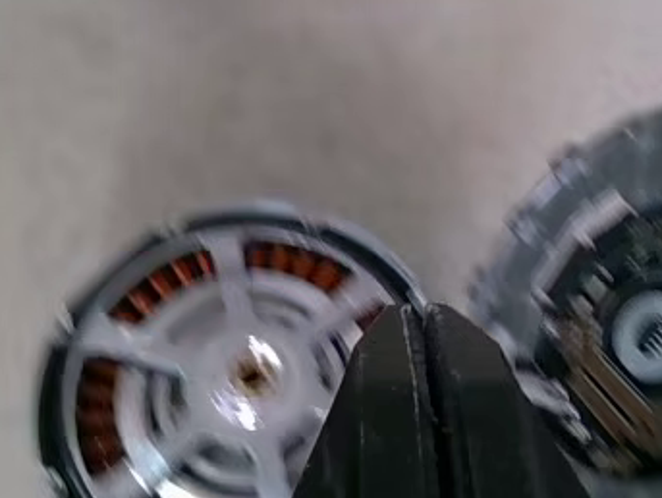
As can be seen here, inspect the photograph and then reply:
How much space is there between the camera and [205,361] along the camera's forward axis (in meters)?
0.156

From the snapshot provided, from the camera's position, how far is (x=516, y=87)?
257 millimetres

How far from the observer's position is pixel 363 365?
8.4cm

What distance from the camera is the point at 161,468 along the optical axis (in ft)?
0.494

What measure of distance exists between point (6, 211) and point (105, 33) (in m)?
0.074

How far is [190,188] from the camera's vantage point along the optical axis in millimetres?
228

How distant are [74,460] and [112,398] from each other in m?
0.013

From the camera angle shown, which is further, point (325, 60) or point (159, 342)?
point (325, 60)

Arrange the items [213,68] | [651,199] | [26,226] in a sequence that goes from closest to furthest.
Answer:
[651,199] < [26,226] < [213,68]

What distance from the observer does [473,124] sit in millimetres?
248

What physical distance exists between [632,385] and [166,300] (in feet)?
0.296

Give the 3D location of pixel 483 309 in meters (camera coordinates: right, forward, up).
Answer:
(0.032, 0.158, -0.012)

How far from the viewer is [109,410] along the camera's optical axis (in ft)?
0.497

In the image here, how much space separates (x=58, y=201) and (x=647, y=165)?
0.162 meters

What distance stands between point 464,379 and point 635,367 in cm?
7.0

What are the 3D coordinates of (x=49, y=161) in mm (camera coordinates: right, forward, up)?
(-86, 229, 27)

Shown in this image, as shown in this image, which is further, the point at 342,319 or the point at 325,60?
the point at 325,60

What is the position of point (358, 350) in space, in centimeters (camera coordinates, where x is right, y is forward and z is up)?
(0.3, 8.9, -1.2)

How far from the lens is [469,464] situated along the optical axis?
69 mm

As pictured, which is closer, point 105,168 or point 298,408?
point 298,408

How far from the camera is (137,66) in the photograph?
25.0 centimetres

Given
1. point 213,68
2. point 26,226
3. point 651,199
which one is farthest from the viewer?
point 213,68

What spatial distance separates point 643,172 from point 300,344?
75 millimetres
